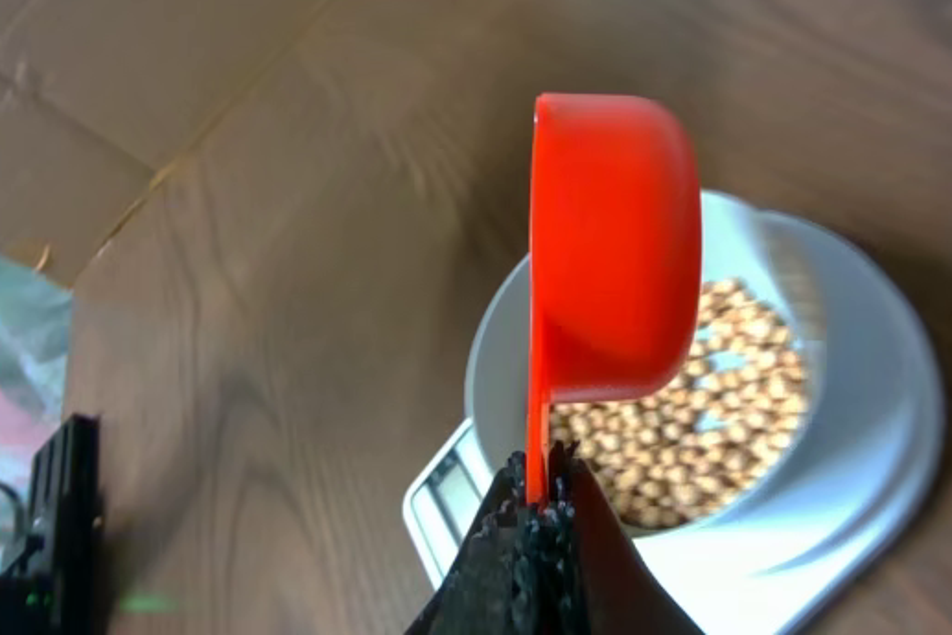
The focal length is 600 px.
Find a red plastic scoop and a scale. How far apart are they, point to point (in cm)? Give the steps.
Red plastic scoop: at (615, 184), depth ≈ 10.2 cm
Scale: at (750, 571), depth ≈ 18.5 cm
Offset across the image ≈ 11.7 cm
Depth offset = 18.5 - 10.2 = 8.3 cm
Straight-line distance = √(offset across the image² + depth offset²) = √(11.7² + 8.3²) = 14.3 cm
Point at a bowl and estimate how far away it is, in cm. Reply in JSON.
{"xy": [746, 254], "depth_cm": 19.5}
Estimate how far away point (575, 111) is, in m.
0.112
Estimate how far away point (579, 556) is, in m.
0.066
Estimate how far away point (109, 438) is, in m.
0.540
